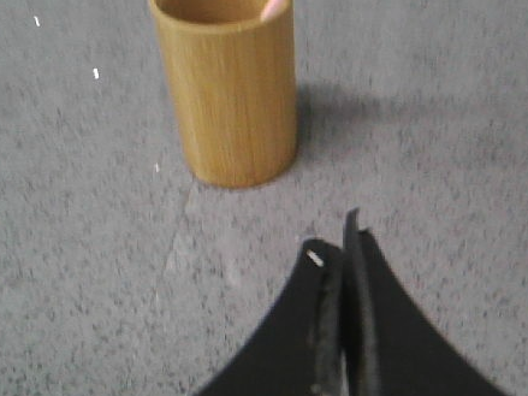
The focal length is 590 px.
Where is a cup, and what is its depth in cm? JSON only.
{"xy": [230, 66], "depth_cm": 32.9}
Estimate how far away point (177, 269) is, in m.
0.353
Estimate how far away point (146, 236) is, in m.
0.371
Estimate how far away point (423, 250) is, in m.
0.362
